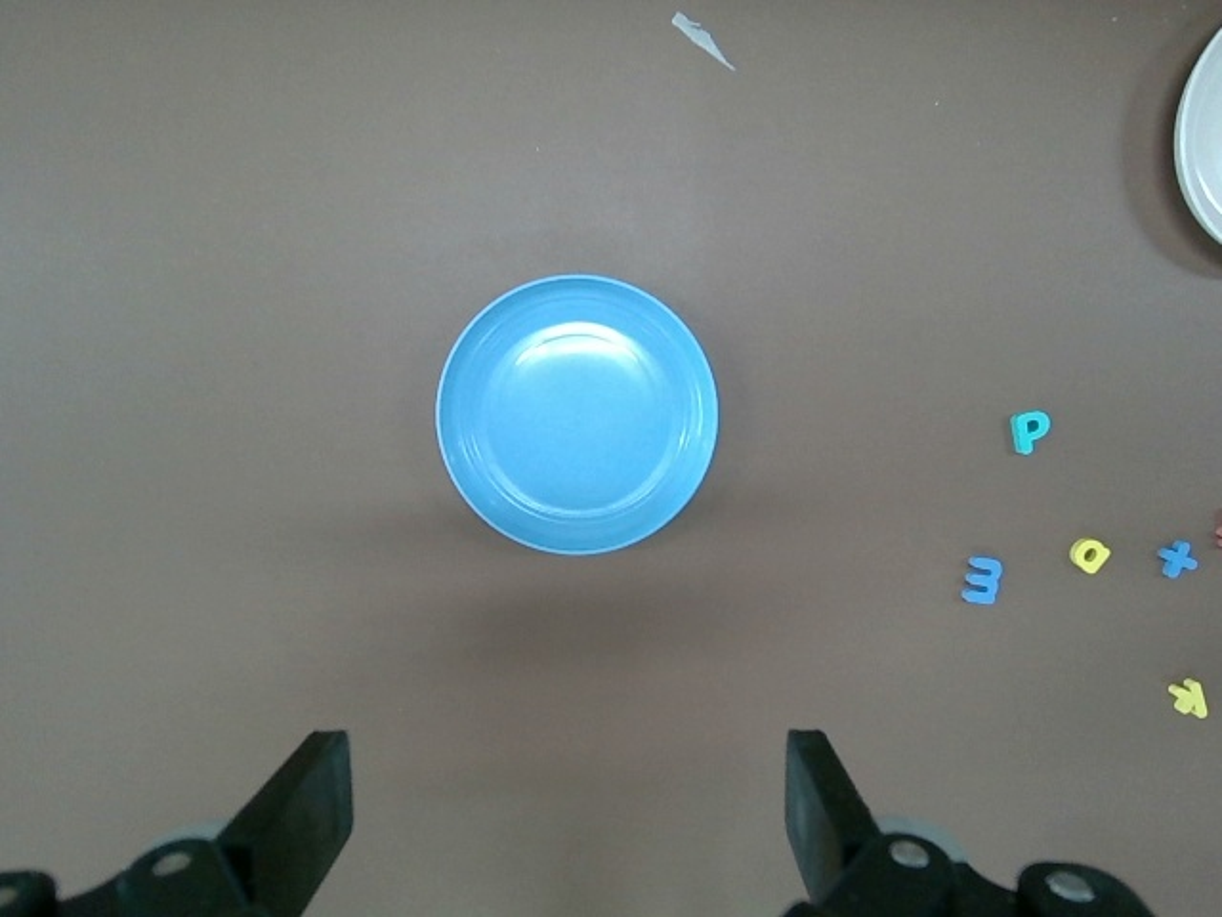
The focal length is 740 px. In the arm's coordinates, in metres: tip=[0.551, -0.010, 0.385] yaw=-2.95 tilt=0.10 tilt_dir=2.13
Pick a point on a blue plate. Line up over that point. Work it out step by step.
Blue plate: at (577, 413)
Spot straight below the gripper: (584, 457)
Offset right in the image ≈ -0.004 m
Offset up in the image ≈ 0.032 m
Image right, in the arm's axes = (cos(yaw), sin(yaw)) = (cos(-2.95), sin(-2.95)) = (-0.982, -0.190)
Image up, in the arm's axes = (-sin(yaw), cos(yaw)) = (0.190, -0.982)
Move = offset right × image right + offset up × image up = -0.004 × (-0.982, -0.190) + 0.032 × (0.190, -0.982) = (0.010, -0.031) m
New position = tip + move = (0.551, -0.010) + (0.010, -0.031) = (0.561, -0.041) m
Distance to move = √(0.010² + (-0.031)²) = 0.033 m
Lined up to begin with (within 0.02 m)? 0.033 ≥ 0.02, so no
